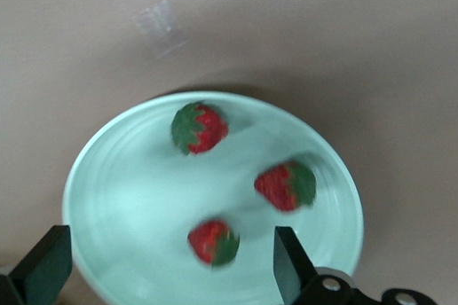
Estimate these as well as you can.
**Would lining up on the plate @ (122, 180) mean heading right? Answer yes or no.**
no

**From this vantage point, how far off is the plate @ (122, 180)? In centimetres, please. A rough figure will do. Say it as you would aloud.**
twenty-four centimetres

